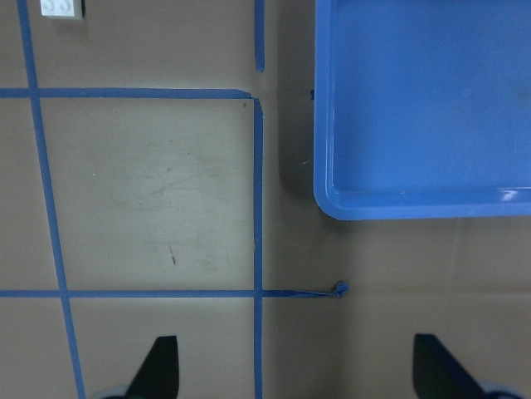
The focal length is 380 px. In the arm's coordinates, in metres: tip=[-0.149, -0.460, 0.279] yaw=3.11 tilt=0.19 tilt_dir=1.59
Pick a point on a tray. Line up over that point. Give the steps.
Tray: pixel (423, 81)
Where the gripper would land: (275, 177)
Offset right in the picture ≈ 0.157 m
Offset up in the picture ≈ 0.105 m
Picture right, in the arm's axes = (cos(yaw), sin(yaw)) = (cos(3.11), sin(3.11)) = (-1.000, 0.032)
Picture up, in the arm's axes = (-sin(yaw), cos(yaw)) = (-0.032, -1.000)
Move = offset right × picture right + offset up × picture up = 0.157 × (-1.000, 0.032) + 0.105 × (-0.032, -1.000) = (-0.160, -0.100) m
Target = tip + move = (-0.149, -0.460) + (-0.160, -0.100) = (-0.309, -0.560) m
Distance to move = √((-0.160)² + (-0.100)²) = 0.189 m
Lined up to begin with (within 0.02 m)? 0.189 ≥ 0.02, so no
